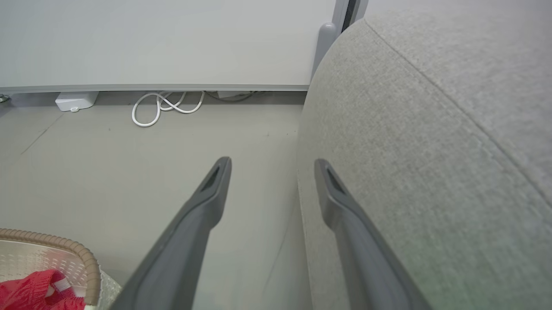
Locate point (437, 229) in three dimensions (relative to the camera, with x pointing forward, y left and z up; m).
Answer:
(0.084, -0.067, -0.031)

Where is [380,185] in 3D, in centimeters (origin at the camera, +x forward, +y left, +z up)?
(11.7, -5.9, -1.8)

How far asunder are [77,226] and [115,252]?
0.104 meters

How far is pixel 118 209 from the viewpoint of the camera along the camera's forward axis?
0.404 meters

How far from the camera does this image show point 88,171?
1.503 ft

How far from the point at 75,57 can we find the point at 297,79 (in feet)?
1.848

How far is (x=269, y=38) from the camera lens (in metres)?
0.498

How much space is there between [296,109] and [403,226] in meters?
0.570

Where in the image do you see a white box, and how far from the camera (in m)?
(75, 101), 0.589 m

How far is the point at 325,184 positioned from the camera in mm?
86

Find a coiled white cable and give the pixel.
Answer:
(159, 107)

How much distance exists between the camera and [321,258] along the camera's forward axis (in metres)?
0.190

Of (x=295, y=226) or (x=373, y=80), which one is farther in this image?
(x=295, y=226)

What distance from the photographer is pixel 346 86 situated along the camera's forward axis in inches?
6.95

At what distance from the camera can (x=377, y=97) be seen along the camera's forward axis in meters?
0.139

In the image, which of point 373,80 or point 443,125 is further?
point 373,80

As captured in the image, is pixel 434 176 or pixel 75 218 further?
pixel 75 218

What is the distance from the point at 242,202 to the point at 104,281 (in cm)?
24.4

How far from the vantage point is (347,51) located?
19.6cm
